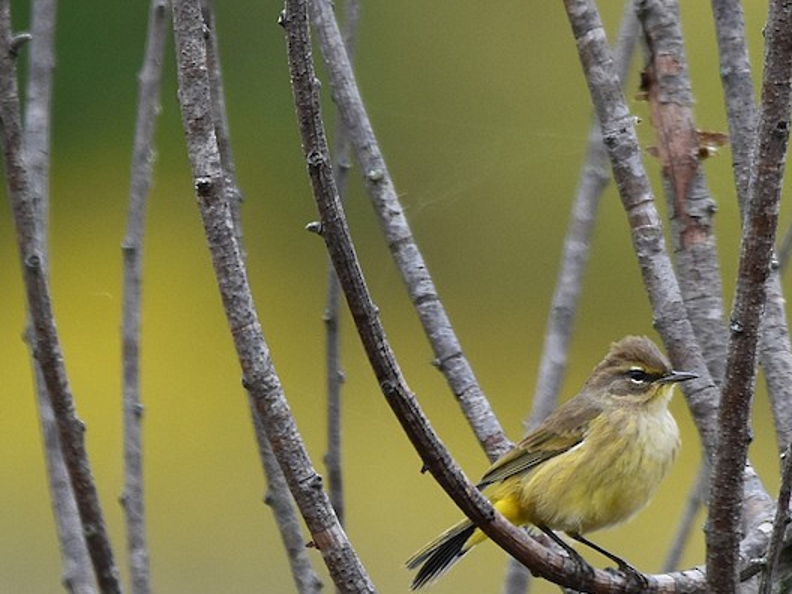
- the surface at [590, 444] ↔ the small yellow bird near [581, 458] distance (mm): 7
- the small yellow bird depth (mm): 863
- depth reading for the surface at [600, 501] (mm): 864
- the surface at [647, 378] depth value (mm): 893
